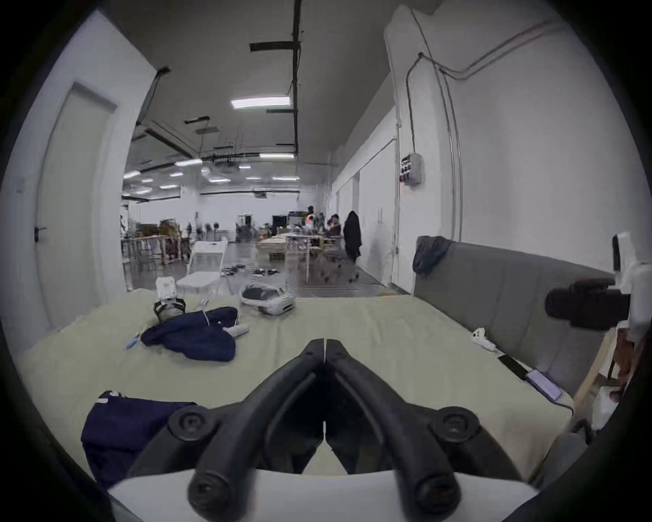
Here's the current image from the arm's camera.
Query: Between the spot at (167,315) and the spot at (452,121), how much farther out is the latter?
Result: 2.9 feet
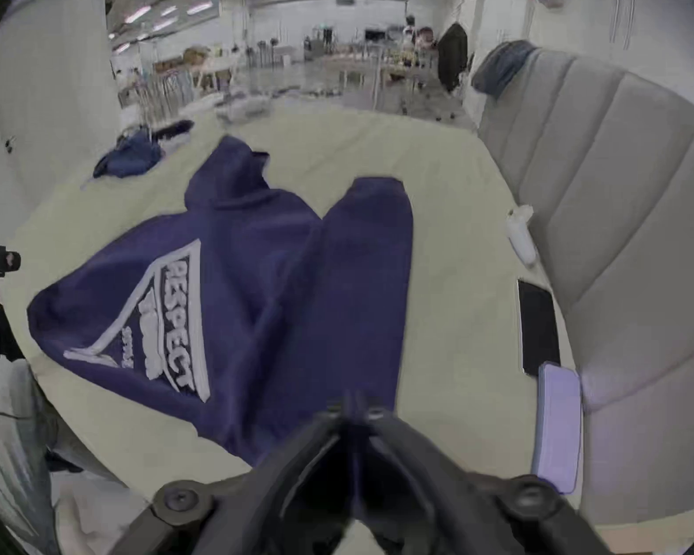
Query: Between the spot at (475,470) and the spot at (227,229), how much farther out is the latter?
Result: 0.6 feet
